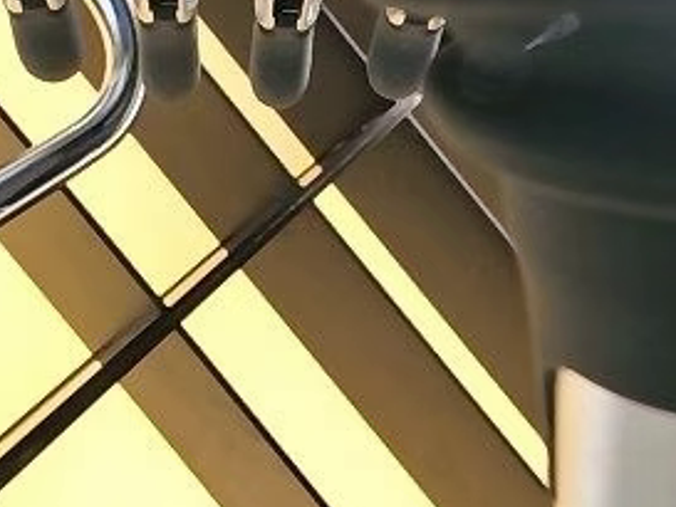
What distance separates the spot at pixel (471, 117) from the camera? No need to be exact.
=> Approx. 0.07 metres.
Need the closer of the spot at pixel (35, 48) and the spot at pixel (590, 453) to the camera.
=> The spot at pixel (590, 453).
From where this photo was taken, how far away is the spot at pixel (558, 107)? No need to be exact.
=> Approx. 0.07 metres.
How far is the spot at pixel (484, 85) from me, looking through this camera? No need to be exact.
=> Approx. 0.07 metres.
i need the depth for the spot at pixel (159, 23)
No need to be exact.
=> Approx. 0.18 metres.
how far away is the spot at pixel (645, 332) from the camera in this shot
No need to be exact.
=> Approx. 0.08 metres.
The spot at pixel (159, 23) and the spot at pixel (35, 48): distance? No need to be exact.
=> Approx. 0.03 metres.
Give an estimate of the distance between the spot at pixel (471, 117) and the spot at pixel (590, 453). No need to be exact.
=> Approx. 0.04 metres.
